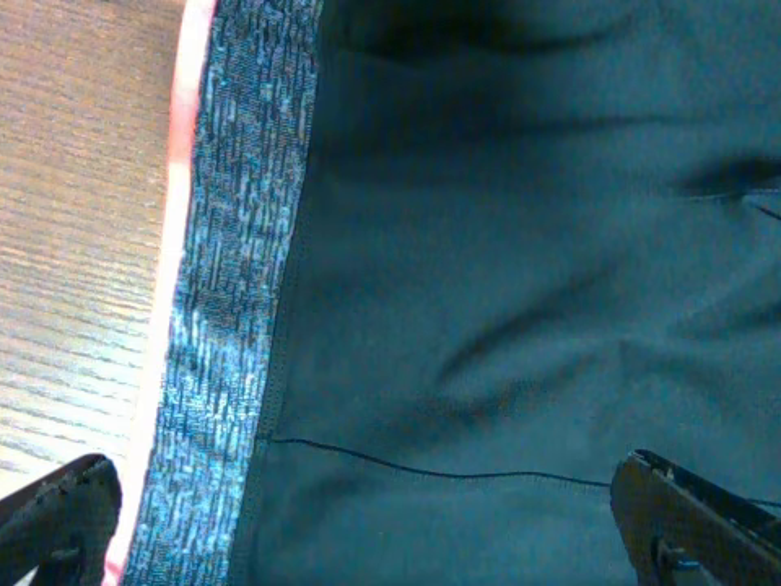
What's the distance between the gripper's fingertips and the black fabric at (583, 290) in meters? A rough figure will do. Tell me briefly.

0.15 metres in a straight line.

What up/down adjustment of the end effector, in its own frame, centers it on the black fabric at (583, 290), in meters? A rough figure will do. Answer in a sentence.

It's 0.02 metres down in the gripper's frame.

